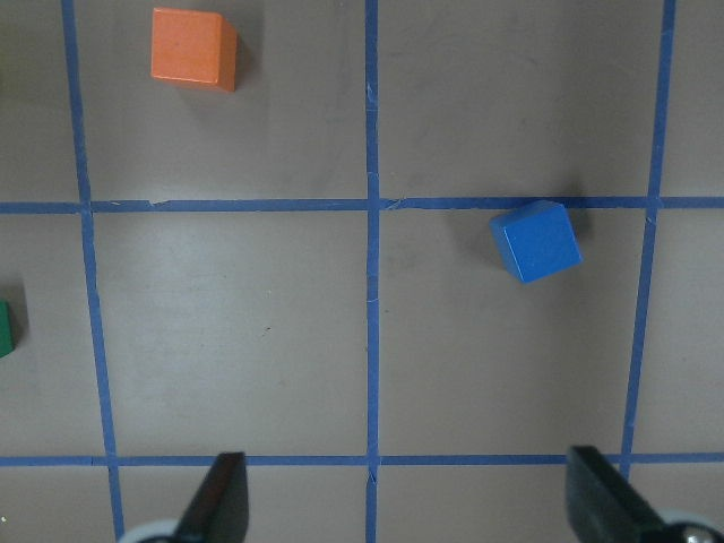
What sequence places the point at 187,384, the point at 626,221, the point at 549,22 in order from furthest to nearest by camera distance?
the point at 187,384, the point at 626,221, the point at 549,22

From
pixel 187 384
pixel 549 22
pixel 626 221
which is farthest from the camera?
pixel 187 384

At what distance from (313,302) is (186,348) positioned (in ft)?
0.407

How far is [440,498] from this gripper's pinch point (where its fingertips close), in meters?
0.382

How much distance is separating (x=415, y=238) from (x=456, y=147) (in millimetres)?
83

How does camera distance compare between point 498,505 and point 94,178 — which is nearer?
point 94,178

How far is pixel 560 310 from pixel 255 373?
0.921ft

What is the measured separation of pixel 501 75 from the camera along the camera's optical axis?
1.403 ft

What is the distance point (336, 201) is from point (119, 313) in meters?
0.219

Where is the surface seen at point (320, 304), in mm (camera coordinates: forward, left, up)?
(464, 43, -33)

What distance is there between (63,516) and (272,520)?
20.3 centimetres

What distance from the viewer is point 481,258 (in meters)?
0.456

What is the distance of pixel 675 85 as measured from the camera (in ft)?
1.405

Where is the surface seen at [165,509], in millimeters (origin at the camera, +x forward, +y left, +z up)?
(504, 196, -233)

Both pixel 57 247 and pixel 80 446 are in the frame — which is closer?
pixel 57 247

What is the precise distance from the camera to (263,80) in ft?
1.405

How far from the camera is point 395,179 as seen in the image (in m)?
0.443

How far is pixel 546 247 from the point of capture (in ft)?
1.313

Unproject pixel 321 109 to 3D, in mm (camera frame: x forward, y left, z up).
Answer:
(432, 39, 131)

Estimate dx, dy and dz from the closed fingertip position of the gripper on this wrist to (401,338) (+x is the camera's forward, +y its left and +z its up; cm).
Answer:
(31.1, -1.8, -0.4)

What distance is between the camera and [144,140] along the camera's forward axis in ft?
1.435

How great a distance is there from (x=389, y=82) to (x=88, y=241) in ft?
0.957

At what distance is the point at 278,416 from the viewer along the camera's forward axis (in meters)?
0.485

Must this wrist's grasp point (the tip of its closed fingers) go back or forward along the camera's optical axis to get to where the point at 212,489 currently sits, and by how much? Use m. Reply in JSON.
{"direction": "back", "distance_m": 0.036}

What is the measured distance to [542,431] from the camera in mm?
488

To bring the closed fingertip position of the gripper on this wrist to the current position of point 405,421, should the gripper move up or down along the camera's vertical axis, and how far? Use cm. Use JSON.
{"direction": "down", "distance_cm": 8.3}

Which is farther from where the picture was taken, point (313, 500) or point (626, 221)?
point (313, 500)
